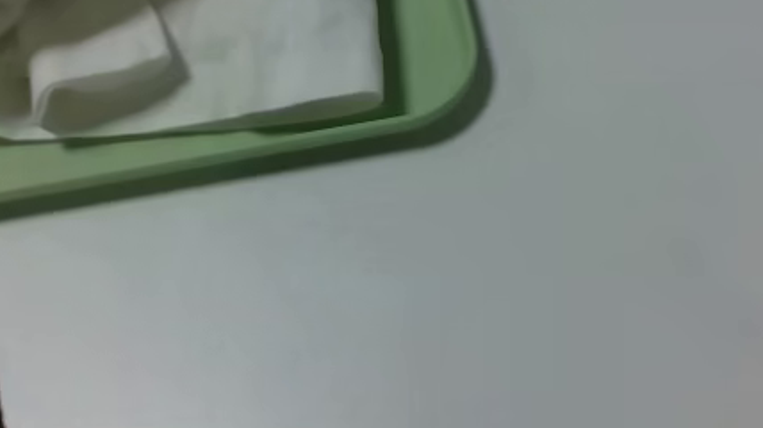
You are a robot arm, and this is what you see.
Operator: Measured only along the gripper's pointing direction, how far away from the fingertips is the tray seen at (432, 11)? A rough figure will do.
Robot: 13 in.
